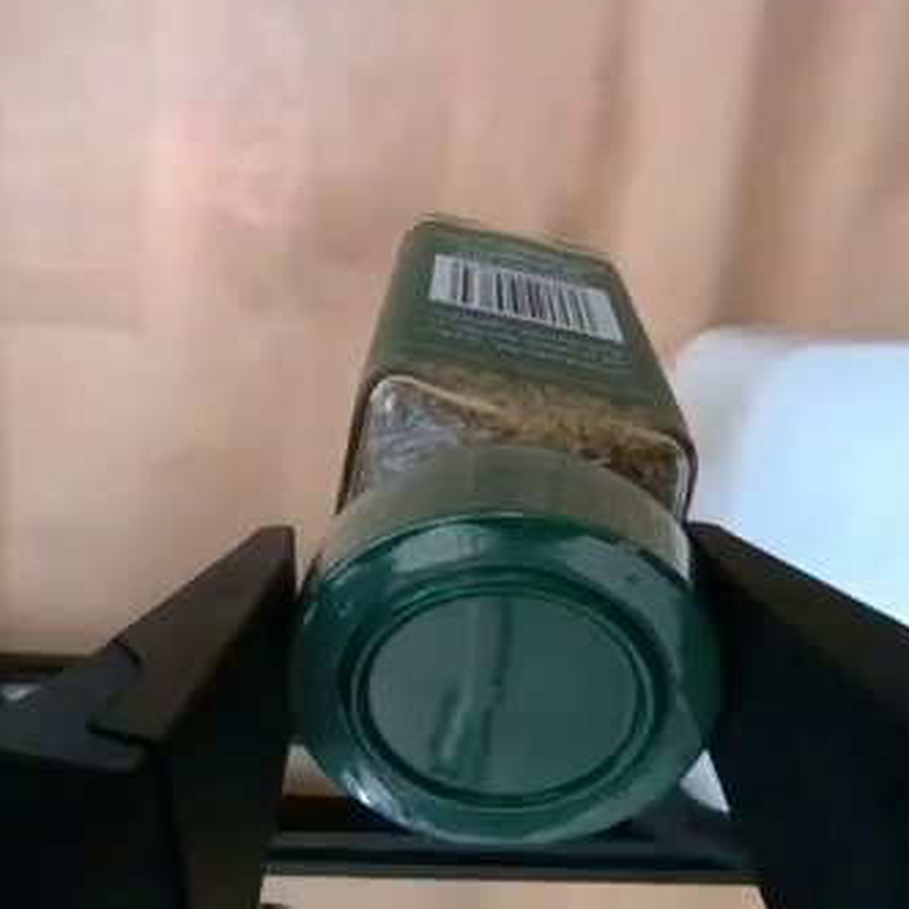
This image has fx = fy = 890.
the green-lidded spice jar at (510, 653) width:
3.6 cm
